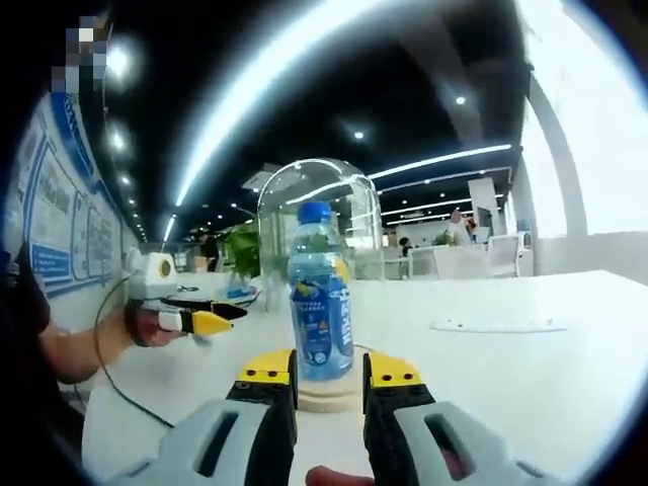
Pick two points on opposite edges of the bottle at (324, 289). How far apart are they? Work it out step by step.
Actual size ≈ 6.1 cm
Opposite edges: (290, 293), (347, 288)
Size in pixels = √((347 − 290)² + (293 − 288)²) = 57 px
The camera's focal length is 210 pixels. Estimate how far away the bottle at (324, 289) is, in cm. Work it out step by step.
Depth = focal length × actual size ÷ size in pixels = 210 × 6.1 ÷ 57 = 22.5 cm
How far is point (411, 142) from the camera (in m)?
3.099
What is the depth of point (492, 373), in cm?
17.6
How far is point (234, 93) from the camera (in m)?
1.797
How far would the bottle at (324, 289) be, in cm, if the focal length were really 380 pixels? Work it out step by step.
Depth = focal length × actual size ÷ size in pixels = 380 × 6.1 ÷ 57 = 40.7 cm
